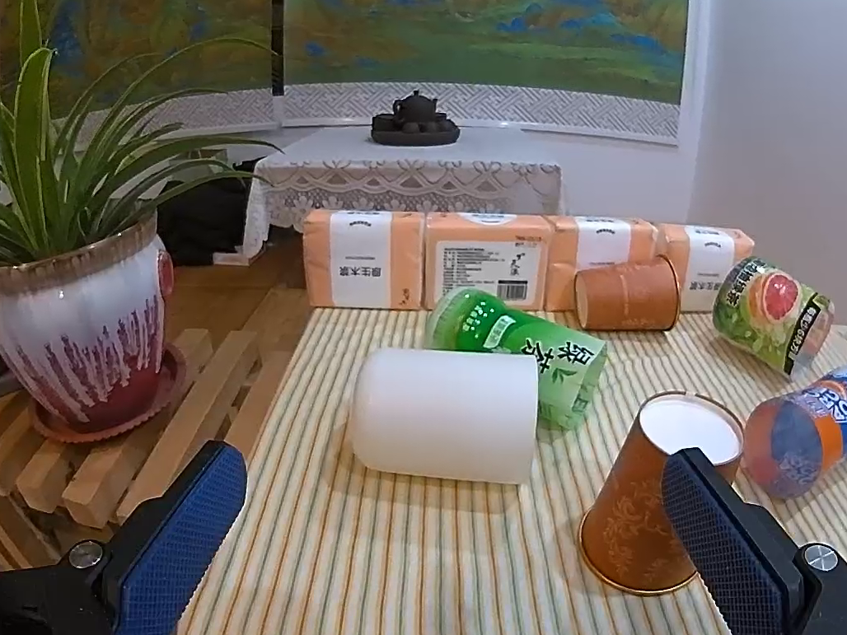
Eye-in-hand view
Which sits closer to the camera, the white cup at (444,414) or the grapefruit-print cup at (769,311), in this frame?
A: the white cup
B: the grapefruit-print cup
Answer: A
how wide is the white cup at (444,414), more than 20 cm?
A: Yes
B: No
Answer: B
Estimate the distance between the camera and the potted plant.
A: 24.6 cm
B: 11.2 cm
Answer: A
